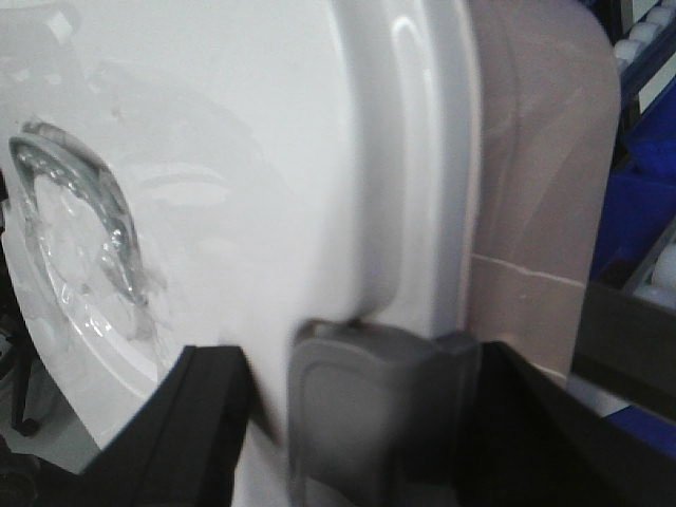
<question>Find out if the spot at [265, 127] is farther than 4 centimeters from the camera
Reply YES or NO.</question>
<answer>YES</answer>
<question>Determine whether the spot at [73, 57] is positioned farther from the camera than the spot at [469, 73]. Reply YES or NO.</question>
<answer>YES</answer>
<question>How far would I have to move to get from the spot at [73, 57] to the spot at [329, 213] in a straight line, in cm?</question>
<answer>9.3</answer>
